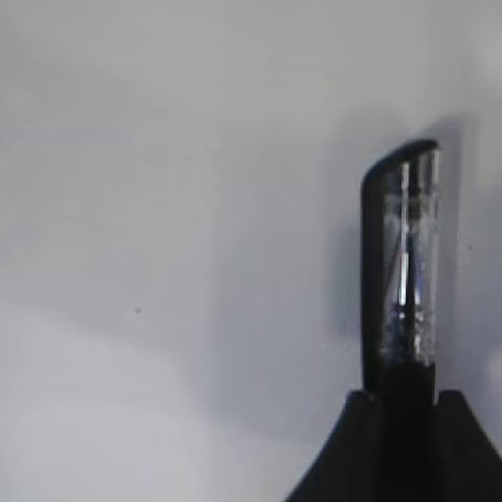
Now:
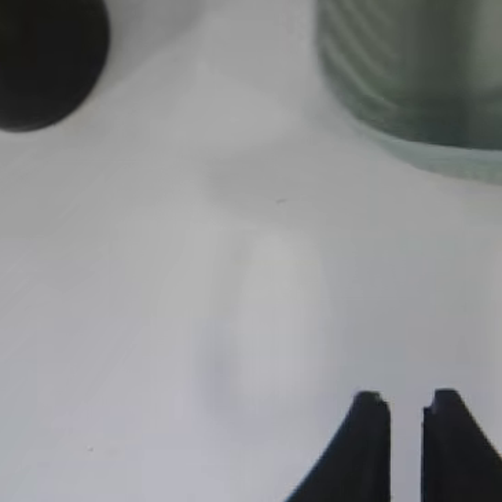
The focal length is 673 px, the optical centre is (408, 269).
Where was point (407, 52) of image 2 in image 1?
out of view
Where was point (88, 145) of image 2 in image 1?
out of view
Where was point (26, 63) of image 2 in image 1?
out of view
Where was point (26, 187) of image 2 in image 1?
out of view
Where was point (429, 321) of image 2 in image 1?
out of view
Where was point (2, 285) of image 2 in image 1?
out of view
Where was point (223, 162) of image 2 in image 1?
out of view
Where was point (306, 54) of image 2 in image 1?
out of view
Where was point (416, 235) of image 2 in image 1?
out of view
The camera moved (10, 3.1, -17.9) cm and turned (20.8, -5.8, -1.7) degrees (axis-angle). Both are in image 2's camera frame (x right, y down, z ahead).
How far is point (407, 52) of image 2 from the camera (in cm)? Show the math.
In image 1: out of view, so can't triangulate
Depth ~ 27.3 cm
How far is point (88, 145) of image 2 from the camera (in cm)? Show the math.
In image 1: out of view, so can't triangulate
Depth ~ 30.2 cm
